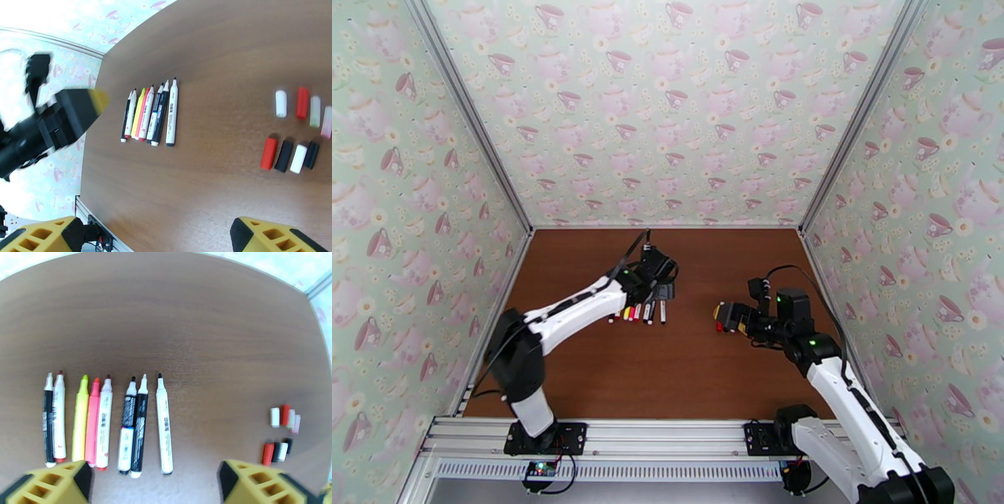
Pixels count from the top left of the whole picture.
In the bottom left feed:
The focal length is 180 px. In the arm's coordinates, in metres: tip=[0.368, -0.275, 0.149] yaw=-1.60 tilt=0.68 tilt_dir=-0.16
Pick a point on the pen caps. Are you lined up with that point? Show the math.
Pen caps: at (283, 451)
Going straight down, the gripper lands at: (147, 439)
Offset right in the picture ~ 0.246 m
Offset up in the picture ~ -0.047 m
Picture right, in the arm's axes = (cos(yaw), sin(yaw)) = (cos(-1.60), sin(-1.60)) = (-0.029, -1.000)
Picture up, in the arm's axes = (-sin(yaw), cos(yaw)) = (1.000, -0.029)
Move = offset right * picture right + offset up * picture up = 0.246 * (-0.029, -1.000) + (-0.047) * (1.000, -0.029) = (-0.054, -0.245) m
Target = tip + move = (0.368, -0.275) + (-0.054, -0.245) = (0.314, -0.520) m
Distance to move = sqrt((-0.054)**2 + (-0.245)**2) = 0.251 m
Lined up (within 0.02 m)? 0.251 >= 0.02, so no
